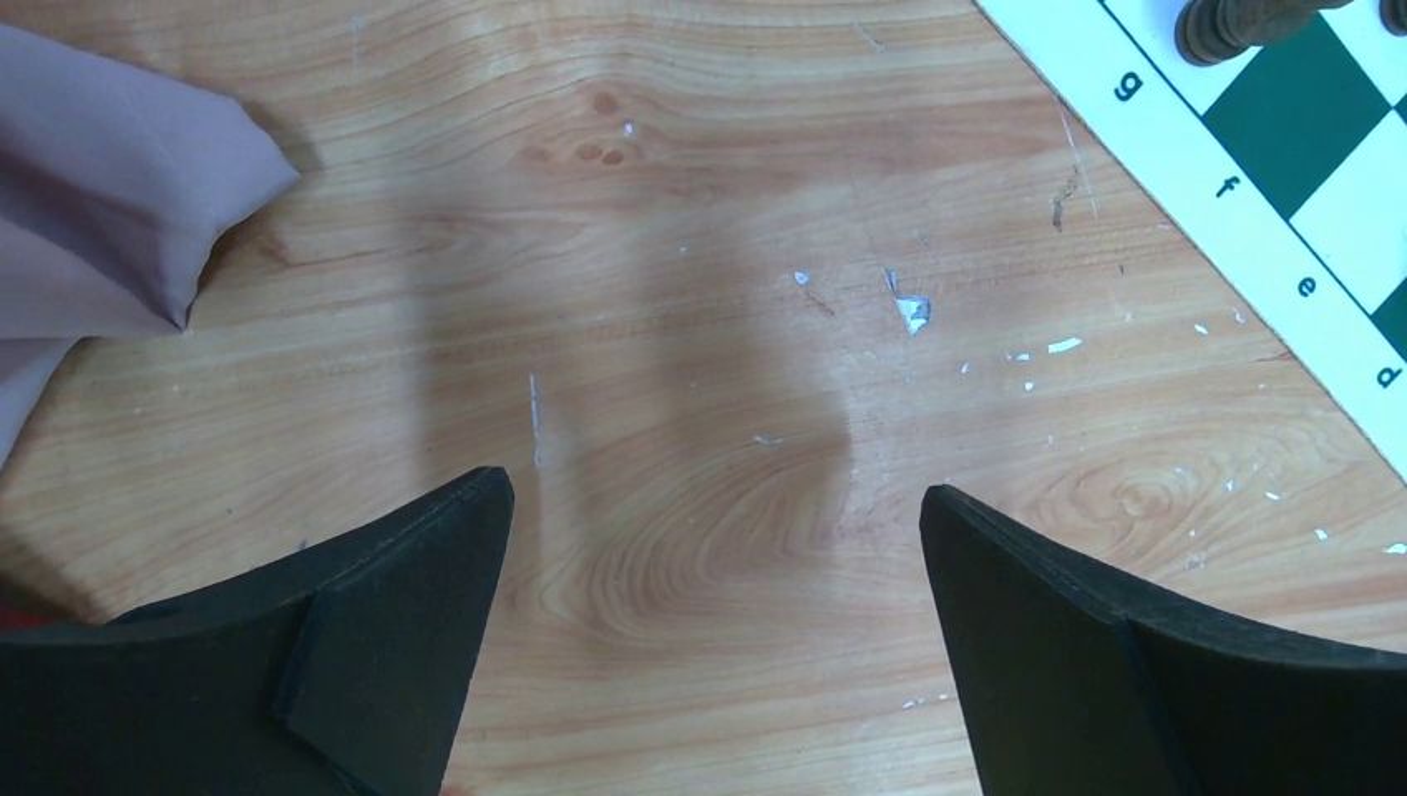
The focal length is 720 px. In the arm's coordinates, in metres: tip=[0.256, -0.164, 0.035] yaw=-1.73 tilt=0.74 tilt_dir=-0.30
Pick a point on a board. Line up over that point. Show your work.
Board: pixel (1328, 184)
Going straight down, the gripper lands at: (699, 464)
Error right in the picture ≈ 0.160 m
Error up in the picture ≈ 0.072 m
Picture right, in the arm's axes = (cos(yaw), sin(yaw)) = (cos(-1.73), sin(-1.73)) = (-0.159, -0.987)
Picture up, in the arm's axes = (-sin(yaw), cos(yaw)) = (0.987, -0.159)
Move = error right · picture right + error up · picture up = 0.160 · (-0.159, -0.987) + 0.072 · (0.987, -0.159) = (0.046, -0.169) m
Target = tip + move = (0.256, -0.164) + (0.046, -0.169) = (0.302, -0.333) m
Length of the move = √(0.046² + (-0.169)²) = 0.175 m
Lined up to begin with (within 0.02 m)? 0.175 ≥ 0.02, so no
